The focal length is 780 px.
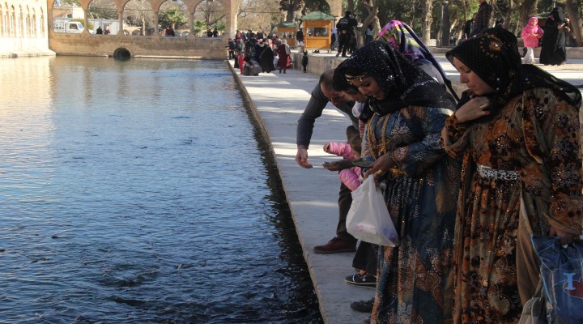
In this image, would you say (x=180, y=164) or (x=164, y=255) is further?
(x=180, y=164)

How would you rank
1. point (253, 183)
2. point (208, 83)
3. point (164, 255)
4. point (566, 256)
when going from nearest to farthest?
point (566, 256) < point (164, 255) < point (253, 183) < point (208, 83)

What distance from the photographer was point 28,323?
13.8 feet

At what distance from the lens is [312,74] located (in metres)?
25.6

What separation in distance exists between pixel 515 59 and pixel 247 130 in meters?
10.2

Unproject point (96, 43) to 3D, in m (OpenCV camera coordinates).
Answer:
(-12.59, -7.67, 50.25)

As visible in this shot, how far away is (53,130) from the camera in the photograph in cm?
1186

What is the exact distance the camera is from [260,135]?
11.8m

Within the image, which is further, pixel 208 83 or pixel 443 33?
pixel 443 33

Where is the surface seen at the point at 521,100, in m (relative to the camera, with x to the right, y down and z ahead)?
(0.71, -0.19, 2.38)

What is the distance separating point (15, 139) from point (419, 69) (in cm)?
893

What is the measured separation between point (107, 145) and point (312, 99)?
6.73m

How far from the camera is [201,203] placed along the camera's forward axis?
7016 millimetres

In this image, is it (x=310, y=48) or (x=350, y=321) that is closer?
(x=350, y=321)

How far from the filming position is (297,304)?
452 centimetres

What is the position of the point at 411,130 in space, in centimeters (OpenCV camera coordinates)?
(44, -12, 287)

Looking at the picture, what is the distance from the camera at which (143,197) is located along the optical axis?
7207mm

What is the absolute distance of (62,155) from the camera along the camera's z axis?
948cm

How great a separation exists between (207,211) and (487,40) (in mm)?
4549

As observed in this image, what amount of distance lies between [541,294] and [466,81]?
2.37 ft

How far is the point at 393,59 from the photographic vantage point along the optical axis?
9.46ft

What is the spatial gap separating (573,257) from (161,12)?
6610cm

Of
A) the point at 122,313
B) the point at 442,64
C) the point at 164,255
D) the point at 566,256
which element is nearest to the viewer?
the point at 566,256
